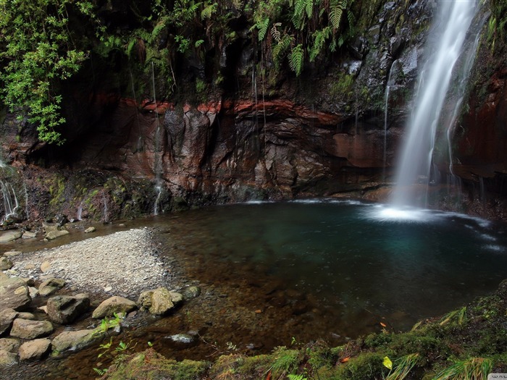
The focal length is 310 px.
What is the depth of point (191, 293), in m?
5.736
